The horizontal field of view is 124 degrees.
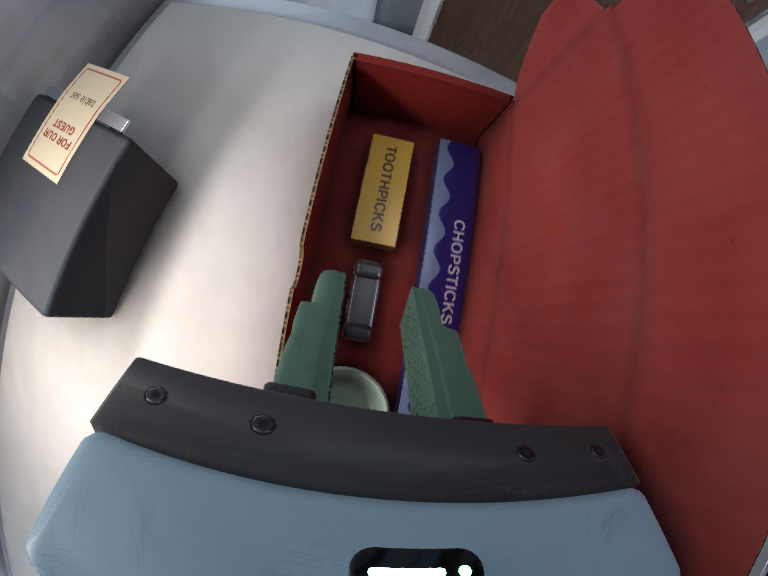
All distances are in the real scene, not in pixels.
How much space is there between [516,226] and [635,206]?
0.269 ft

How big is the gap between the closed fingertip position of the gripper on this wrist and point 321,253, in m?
0.09

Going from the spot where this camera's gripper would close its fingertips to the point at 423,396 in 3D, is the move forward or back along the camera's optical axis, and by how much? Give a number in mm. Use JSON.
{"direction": "back", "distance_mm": 53}

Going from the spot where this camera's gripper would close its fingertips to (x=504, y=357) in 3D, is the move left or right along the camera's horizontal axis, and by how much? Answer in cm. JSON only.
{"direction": "right", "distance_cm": 6.1}

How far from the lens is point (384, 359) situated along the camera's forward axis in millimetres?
226

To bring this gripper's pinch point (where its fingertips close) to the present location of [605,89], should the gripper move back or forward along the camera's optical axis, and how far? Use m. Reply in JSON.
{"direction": "back", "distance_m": 0.048}

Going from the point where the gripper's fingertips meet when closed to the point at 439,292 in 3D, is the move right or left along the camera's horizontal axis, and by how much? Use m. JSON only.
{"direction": "right", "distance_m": 0.039}

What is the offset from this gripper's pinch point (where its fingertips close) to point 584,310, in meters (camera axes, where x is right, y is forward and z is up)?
(0.073, -0.044, -0.003)

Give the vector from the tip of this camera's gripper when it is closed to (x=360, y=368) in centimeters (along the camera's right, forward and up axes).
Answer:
(-1.1, 7.1, -4.7)

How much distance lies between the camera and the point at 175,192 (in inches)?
8.50

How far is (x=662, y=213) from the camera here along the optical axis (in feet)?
0.26

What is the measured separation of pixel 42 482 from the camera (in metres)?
0.17

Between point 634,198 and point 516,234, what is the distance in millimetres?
80

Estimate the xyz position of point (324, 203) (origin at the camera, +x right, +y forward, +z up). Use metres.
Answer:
(-0.039, 0.226, 0.055)

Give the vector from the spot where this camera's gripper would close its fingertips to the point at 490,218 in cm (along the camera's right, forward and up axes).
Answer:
(6.9, 5.3, 4.7)

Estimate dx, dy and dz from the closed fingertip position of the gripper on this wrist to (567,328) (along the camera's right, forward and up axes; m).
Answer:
(0.070, -0.037, -0.010)

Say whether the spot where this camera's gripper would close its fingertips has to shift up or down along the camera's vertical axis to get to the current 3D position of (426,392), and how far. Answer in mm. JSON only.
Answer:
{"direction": "down", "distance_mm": 25}

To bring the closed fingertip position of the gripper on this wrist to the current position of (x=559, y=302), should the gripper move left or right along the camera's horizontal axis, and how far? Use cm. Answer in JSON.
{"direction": "right", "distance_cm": 7.1}

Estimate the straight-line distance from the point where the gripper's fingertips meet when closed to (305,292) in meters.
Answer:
0.08

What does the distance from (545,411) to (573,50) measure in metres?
0.16
